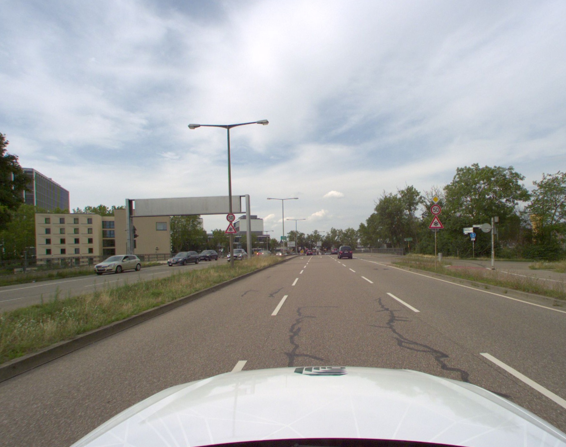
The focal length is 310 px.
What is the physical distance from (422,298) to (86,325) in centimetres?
787

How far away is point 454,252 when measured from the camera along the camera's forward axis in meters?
33.7

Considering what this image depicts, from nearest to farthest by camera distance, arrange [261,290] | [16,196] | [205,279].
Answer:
[261,290], [205,279], [16,196]

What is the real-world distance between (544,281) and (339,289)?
284 inches

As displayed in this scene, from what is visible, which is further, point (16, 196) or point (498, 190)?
point (498, 190)

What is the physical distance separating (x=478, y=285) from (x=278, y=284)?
26.4 feet

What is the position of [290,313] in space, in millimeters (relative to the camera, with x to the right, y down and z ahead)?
(201, 2081, 7184)

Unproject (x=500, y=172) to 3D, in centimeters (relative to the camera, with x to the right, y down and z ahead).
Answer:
(2266, -522, 3074)

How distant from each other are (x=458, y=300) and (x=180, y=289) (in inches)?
343

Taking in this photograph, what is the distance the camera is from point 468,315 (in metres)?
6.16

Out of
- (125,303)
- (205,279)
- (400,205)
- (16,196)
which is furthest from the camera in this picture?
(400,205)

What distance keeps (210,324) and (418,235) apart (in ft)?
144

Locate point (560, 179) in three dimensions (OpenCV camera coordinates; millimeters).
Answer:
(27934, -4445, 29013)

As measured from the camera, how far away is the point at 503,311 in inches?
253

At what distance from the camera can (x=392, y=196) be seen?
146 ft

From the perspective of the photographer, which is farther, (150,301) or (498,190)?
(498,190)

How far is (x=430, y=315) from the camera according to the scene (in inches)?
251

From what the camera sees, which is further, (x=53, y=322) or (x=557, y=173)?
(x=557, y=173)

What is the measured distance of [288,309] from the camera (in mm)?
7665

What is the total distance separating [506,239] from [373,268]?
23537 mm

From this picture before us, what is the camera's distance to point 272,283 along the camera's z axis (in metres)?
14.4

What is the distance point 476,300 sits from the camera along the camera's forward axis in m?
7.99

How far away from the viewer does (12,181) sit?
27.4 meters
